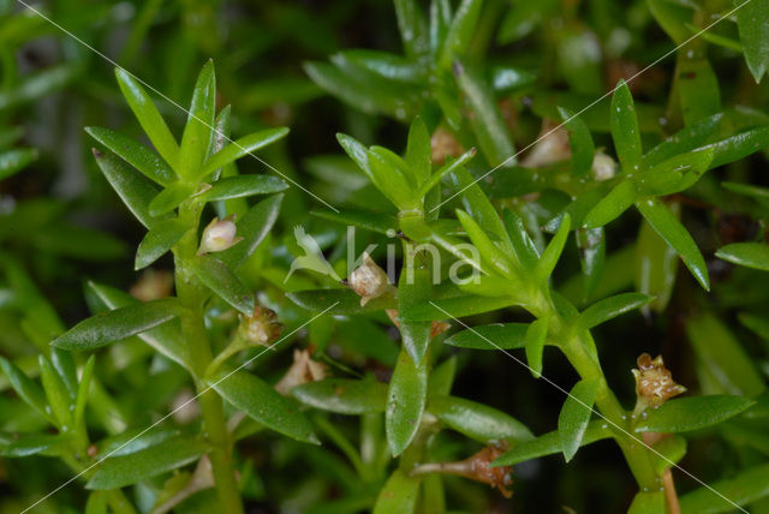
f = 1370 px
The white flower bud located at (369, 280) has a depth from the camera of 3.9in.
